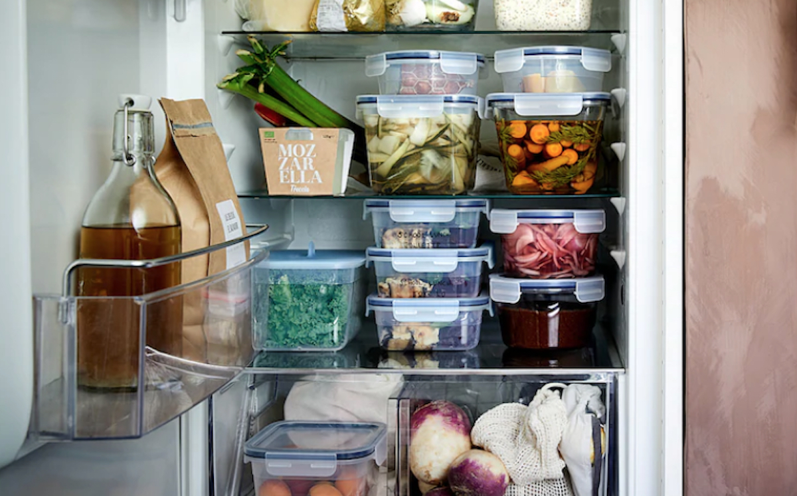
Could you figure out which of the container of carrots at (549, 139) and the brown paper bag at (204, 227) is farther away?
The container of carrots
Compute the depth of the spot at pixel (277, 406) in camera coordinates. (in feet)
4.9ft
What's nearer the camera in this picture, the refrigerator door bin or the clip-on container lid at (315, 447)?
The refrigerator door bin
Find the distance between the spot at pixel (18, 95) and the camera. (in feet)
3.3ft
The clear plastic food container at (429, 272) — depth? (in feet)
4.9ft
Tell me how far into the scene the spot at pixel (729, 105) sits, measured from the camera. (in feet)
4.3ft
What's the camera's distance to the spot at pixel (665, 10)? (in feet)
4.4ft
